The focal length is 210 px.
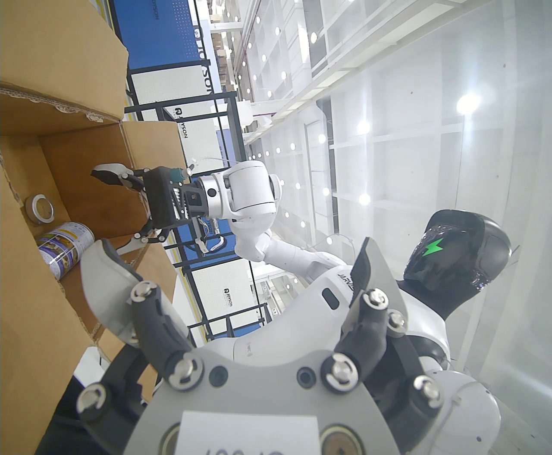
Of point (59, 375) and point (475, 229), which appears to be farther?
point (475, 229)

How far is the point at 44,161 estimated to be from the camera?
35.2 cm

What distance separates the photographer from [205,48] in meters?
2.604

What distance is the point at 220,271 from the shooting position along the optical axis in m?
3.546

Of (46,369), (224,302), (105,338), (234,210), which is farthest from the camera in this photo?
(224,302)

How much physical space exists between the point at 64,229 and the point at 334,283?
529 mm

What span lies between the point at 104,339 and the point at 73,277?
0.536 ft

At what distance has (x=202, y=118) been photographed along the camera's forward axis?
125.6 centimetres

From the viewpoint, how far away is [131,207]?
0.428 meters

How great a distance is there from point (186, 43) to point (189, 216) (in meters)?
3.339

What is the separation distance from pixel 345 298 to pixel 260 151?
24.539ft

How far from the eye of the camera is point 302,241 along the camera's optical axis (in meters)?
6.502

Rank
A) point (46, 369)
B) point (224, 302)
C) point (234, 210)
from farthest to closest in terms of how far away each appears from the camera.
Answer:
point (224, 302)
point (234, 210)
point (46, 369)

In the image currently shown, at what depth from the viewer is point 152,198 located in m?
0.228

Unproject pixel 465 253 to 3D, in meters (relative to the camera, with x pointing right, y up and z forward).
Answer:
(0.439, -0.049, 0.425)

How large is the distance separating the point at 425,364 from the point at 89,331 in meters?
0.498

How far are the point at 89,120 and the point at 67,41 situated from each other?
5.48 inches

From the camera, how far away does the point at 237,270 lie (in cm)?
360.8

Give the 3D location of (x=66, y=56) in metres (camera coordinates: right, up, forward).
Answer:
(-0.203, 0.180, 0.186)

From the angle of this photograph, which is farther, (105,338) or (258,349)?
(258,349)

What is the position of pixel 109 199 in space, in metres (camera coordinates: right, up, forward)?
(-0.315, 0.065, 0.411)

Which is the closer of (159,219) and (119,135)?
(159,219)

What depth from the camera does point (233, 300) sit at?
3763 millimetres
